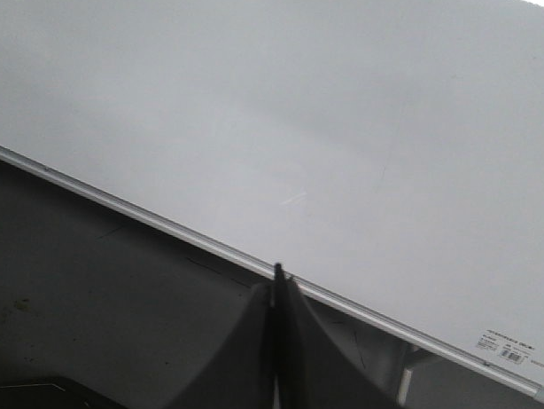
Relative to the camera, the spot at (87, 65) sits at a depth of 43 centimetres.
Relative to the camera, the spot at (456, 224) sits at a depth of 39 centimetres.
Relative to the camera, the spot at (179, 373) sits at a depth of 106 centimetres.
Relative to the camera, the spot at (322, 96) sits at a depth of 38 centimetres.
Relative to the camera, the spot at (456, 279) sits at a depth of 42 centimetres.
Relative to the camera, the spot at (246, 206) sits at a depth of 45 centimetres.
